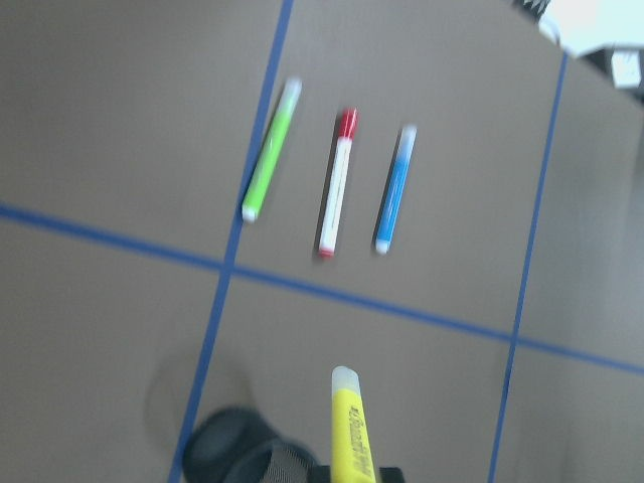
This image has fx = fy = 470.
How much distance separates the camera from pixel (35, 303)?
around 33.8 centimeters
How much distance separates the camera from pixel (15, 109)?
around 32.7 centimeters
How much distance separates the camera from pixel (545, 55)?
around 58.7 centimeters
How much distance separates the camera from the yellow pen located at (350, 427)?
around 16.8 centimeters
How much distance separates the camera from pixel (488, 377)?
around 56.6 centimeters
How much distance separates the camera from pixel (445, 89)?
around 51.3 centimeters
